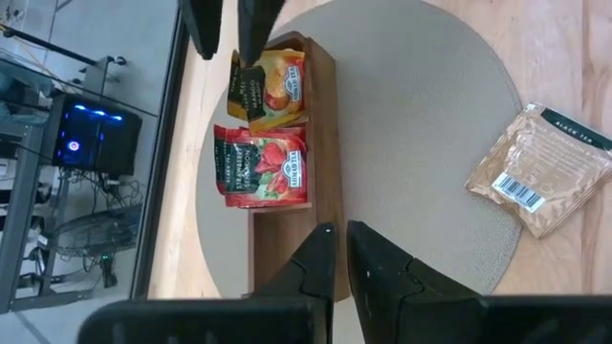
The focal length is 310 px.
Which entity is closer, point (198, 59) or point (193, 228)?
point (193, 228)

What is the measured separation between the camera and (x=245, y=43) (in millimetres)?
200

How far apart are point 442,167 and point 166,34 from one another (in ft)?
7.900

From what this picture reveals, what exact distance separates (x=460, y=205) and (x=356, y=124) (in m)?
0.119

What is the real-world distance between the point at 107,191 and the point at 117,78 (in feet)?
3.033

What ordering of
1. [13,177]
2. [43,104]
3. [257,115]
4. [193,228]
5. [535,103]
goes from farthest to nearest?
[43,104]
[13,177]
[193,228]
[257,115]
[535,103]

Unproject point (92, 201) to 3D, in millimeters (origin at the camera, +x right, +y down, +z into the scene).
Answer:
(-1699, 205, 2411)

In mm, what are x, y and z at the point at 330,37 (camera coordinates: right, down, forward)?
(24, -149, 334)

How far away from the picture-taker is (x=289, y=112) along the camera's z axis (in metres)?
0.281

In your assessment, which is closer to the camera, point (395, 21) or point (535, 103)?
point (535, 103)

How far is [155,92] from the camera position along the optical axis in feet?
6.964

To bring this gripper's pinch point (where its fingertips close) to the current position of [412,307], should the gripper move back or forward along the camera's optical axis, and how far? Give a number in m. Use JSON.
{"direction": "back", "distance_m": 0.056}

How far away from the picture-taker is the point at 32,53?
9.773 ft

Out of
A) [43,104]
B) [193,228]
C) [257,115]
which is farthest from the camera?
[43,104]

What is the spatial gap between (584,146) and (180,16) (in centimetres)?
54.3

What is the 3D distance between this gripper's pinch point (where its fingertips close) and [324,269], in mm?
41

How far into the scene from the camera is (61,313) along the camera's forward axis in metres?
2.479

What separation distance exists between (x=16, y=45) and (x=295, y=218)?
397.9cm

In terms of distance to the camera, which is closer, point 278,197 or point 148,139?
point 278,197

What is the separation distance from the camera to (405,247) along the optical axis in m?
0.254

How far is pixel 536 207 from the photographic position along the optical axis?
0.663 feet

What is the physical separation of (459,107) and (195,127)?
13.78 inches

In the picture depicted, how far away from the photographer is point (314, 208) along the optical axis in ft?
0.831

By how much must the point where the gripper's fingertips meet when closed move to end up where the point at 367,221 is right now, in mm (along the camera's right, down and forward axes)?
(43, 22, 167)

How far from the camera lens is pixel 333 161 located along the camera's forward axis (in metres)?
0.287

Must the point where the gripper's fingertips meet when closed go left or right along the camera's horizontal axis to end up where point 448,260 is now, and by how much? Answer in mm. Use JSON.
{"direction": "right", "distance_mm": 96}

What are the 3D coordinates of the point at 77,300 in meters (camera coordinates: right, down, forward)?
(-1.692, 0.921, 2.248)
